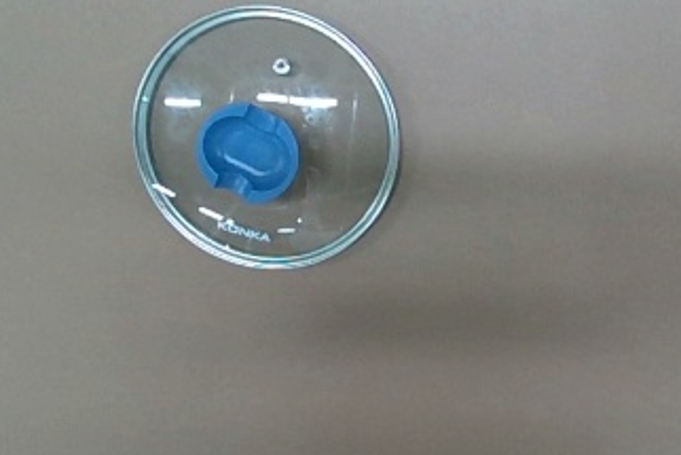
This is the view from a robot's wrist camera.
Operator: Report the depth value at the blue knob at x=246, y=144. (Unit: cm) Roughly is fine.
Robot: It's about 48 cm away.
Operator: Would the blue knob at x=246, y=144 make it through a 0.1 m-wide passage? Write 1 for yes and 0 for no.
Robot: 1
